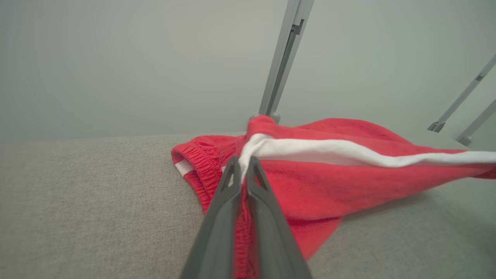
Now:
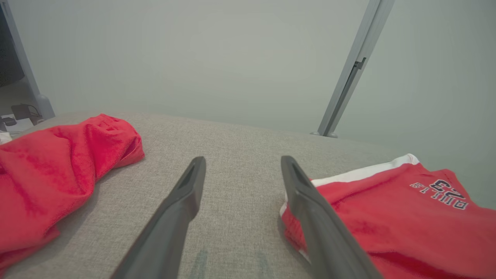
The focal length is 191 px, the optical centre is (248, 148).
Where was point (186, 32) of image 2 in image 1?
out of view
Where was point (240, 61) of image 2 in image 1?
[135, 27]
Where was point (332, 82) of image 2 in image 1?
[268, 52]
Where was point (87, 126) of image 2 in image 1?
out of view
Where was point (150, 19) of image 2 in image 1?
out of view
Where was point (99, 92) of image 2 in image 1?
out of view
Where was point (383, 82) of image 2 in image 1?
[324, 49]
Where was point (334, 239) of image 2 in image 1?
on the gripper
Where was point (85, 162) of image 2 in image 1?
out of view
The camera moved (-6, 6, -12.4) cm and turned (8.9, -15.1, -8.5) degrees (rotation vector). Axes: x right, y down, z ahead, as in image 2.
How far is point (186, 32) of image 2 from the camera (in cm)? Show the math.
In image 1: out of view, so can't triangulate
Depth by eye ≈ 52.1 cm
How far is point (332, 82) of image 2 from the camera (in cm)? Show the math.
In image 1: (268, 52)
Lens distortion: small
Corrected for the turn = (268, 52) rotated by (-8.9, 15.1, 8.5) degrees = (331, 89)
Shift in y = 89 - 82 = 7 px, too small to triangulate
Depth by eye ≈ 60.1 cm
